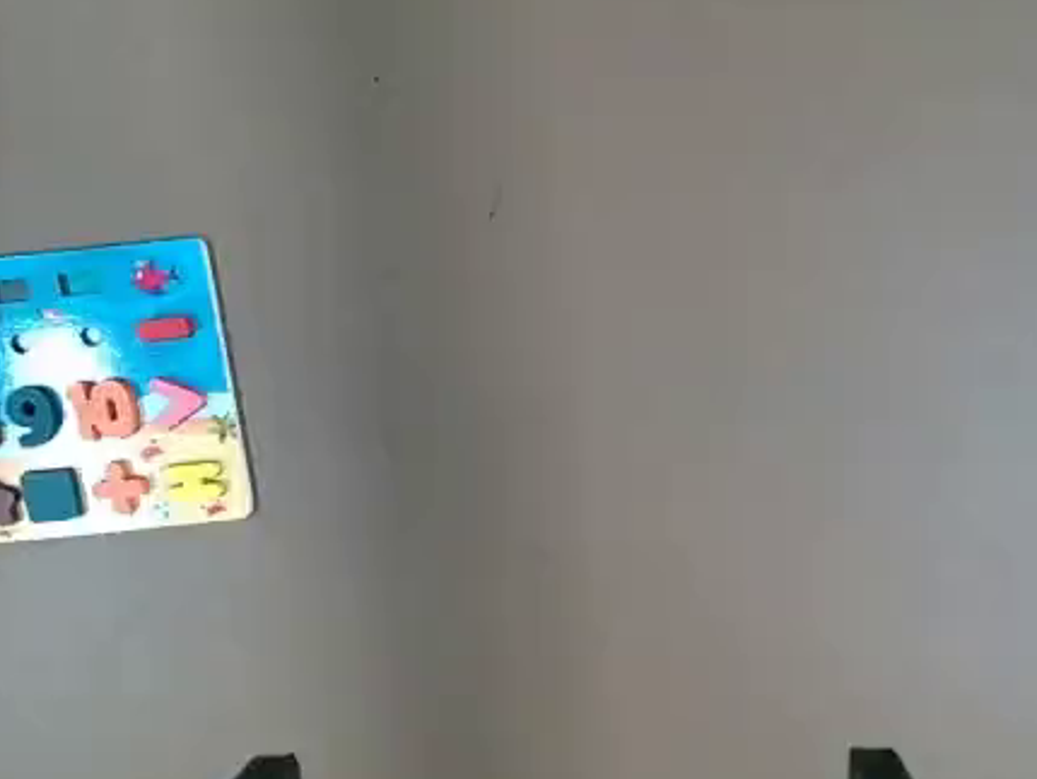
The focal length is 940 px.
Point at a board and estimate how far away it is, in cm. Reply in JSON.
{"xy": [49, 389], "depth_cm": 58.4}
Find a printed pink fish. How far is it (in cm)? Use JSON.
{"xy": [153, 280], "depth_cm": 57.1}
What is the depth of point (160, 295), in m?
0.573
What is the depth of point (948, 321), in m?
0.575
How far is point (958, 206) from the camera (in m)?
0.561
